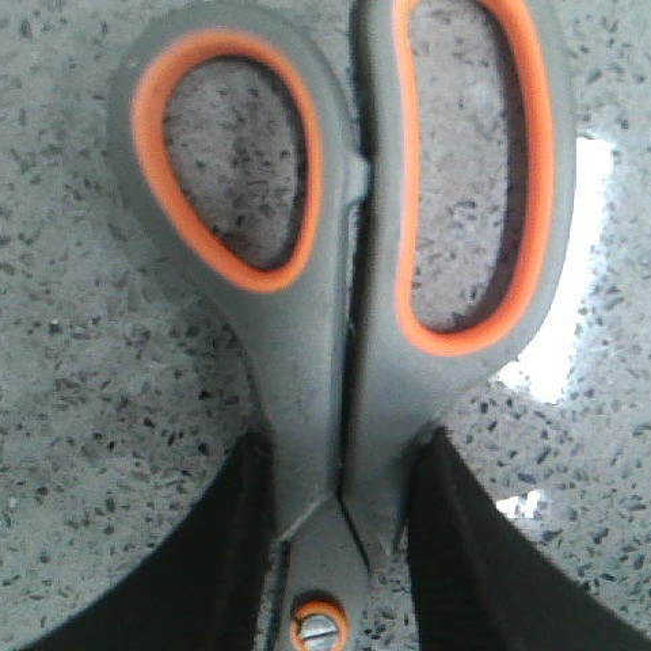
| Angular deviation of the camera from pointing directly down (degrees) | 10° |
